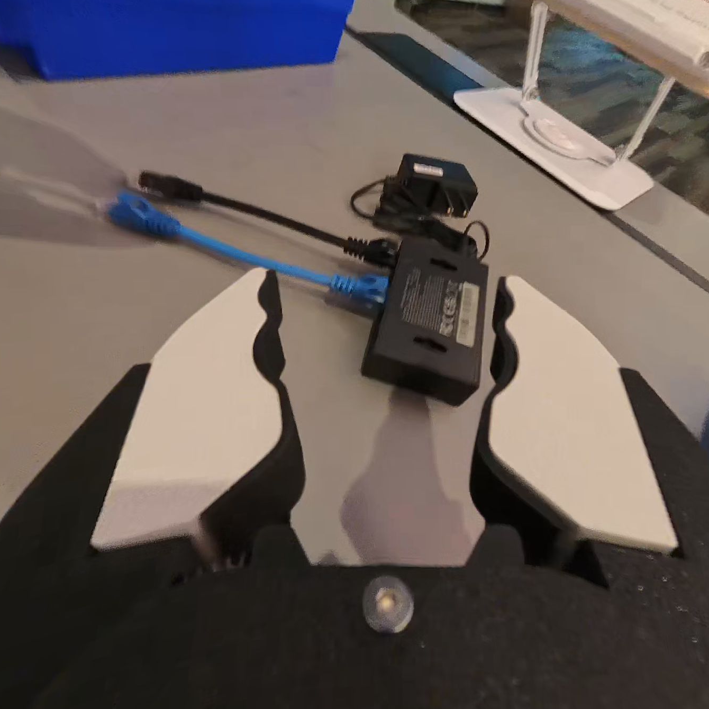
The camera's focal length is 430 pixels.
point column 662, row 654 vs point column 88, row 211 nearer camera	Point column 662, row 654.
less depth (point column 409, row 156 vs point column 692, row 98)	Point column 409, row 156.
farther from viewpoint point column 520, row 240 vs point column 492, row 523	Point column 520, row 240.
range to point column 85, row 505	6.8 cm.
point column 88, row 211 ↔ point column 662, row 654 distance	27.4 cm.
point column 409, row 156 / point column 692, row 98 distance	624.4 cm.
